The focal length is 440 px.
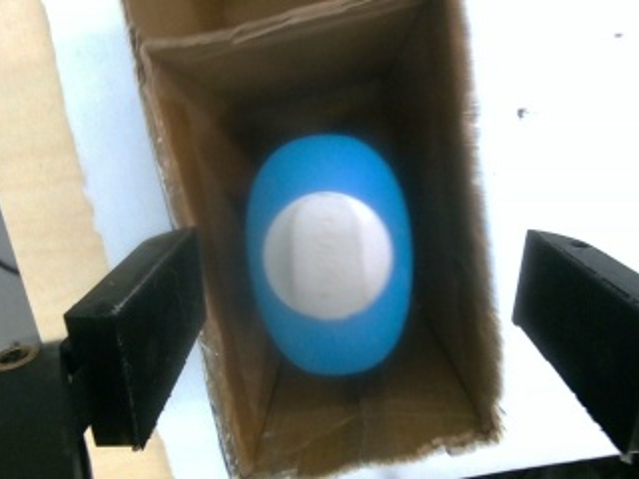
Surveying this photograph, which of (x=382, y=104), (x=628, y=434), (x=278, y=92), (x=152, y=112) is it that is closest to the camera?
(x=628, y=434)

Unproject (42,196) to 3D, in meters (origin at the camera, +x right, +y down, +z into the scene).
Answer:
(-0.211, -0.033, 0.327)

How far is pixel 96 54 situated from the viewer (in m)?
0.300

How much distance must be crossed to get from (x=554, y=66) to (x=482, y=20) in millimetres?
56

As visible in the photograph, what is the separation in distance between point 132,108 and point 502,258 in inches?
10.98

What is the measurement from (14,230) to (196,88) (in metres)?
0.251

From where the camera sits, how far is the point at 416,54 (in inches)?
6.99

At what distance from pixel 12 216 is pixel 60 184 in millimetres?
49

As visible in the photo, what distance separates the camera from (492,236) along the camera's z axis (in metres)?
0.299

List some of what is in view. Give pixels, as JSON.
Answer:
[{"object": "bottle", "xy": [328, 262]}]

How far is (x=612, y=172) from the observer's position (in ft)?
0.949

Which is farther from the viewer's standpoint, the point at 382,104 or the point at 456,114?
the point at 382,104

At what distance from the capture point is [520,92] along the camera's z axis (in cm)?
28.4

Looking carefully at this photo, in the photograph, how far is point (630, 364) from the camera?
71 mm

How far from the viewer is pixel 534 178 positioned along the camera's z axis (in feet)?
0.958

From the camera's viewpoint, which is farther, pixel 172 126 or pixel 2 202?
pixel 2 202

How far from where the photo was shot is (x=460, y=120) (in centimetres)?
13.4

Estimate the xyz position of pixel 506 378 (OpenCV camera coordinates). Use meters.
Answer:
(0.135, 0.101, 0.313)
